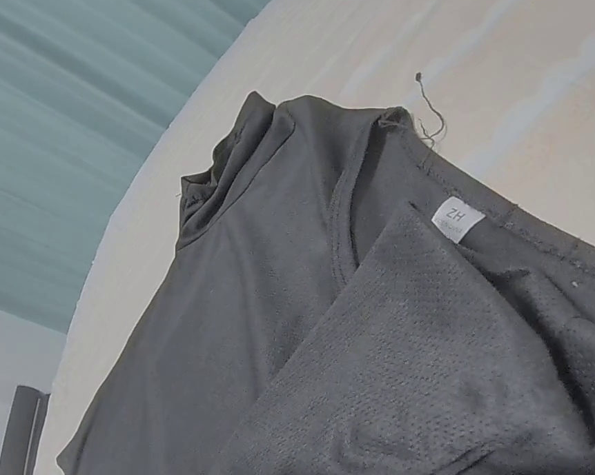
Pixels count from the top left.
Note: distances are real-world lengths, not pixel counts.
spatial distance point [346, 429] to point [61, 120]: 188 cm
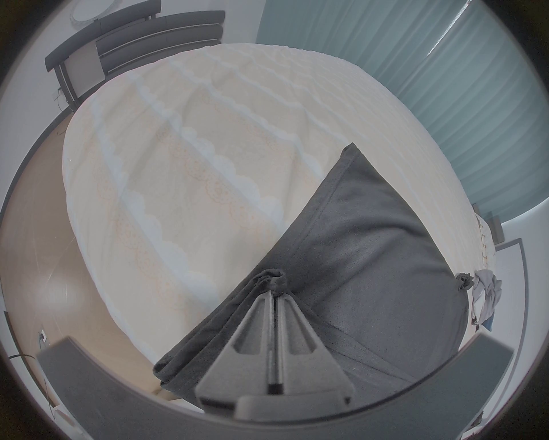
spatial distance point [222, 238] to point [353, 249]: 11 cm
